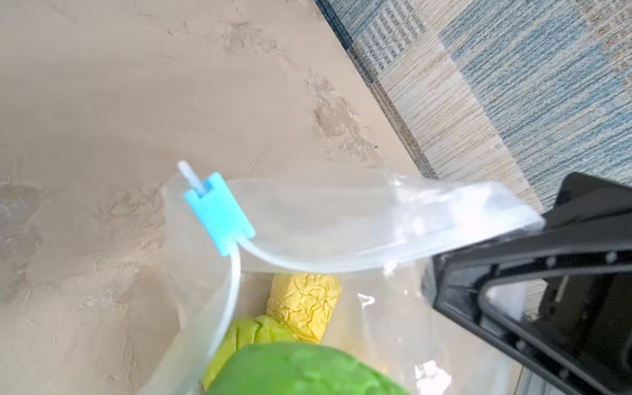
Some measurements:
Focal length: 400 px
Prompt: Measure the point at <566, 259> to the point at <388, 35>, straight line. Give it in cm. Round it. Write numbers in words.
Response: Fifty-seven centimetres.

Prompt: Quick one: depth of the point at <611, 127>? Give it in cm. Round it. Write numbers in words.
Response: Forty-nine centimetres.

Prompt: Looking at this photo, is the point at <408, 73> or the point at <218, 139> farther from where the picture was taken?
Response: The point at <408, 73>.

Prompt: How far off is the point at <566, 259> from whoever took this picture? Give it in cm. Round it. Write numbers in words.
Response: Twelve centimetres.

Prompt: Now find how far the point at <304, 36> is from the point at <393, 87>. Give it in cm. Round it. Write numbers in words.
Response: Seventeen centimetres.

Prompt: What distance is the point at <388, 35> from the camera at? Give it in cm. Round it. Write numbers in words.
Response: Sixty-three centimetres.

Prompt: i need the depth for the point at <393, 87>
Give it in cm. Round it. Write numbers in words.
Response: Sixty-five centimetres.

